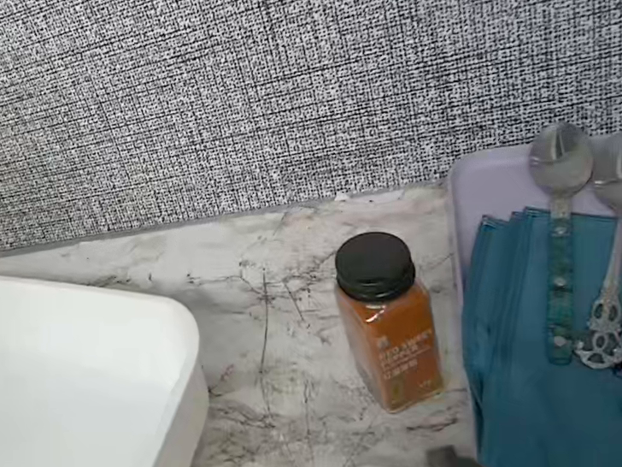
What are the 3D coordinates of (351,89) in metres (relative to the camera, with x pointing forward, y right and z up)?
(0.566, 0.033, 0.129)

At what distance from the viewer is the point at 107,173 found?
624mm

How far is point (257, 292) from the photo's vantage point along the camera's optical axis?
0.519 metres

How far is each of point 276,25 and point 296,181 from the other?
0.158m

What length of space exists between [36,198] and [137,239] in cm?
15.5

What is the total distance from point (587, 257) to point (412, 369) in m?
0.160

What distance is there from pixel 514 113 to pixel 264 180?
23.6cm

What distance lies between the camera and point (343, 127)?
588mm

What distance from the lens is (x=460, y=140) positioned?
0.591 meters

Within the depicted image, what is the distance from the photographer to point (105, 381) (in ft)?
1.463

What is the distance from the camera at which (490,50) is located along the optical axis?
54.5 cm

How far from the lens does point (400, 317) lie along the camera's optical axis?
0.367 metres

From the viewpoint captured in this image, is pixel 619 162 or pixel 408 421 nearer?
pixel 408 421

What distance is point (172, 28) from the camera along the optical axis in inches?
20.87

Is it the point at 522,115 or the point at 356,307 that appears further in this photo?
the point at 522,115

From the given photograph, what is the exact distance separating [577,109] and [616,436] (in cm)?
29.5

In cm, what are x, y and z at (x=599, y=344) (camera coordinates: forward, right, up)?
(41.7, 16.4, -5.9)

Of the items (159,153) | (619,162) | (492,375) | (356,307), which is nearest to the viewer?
(356,307)

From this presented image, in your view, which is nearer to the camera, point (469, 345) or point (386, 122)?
point (469, 345)

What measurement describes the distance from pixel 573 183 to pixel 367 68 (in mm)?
183

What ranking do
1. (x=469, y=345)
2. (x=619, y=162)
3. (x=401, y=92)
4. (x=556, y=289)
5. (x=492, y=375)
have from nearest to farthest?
(x=492, y=375), (x=469, y=345), (x=556, y=289), (x=619, y=162), (x=401, y=92)

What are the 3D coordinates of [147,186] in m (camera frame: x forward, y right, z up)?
(0.634, -0.188, 0.050)

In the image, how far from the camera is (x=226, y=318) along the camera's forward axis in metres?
0.504
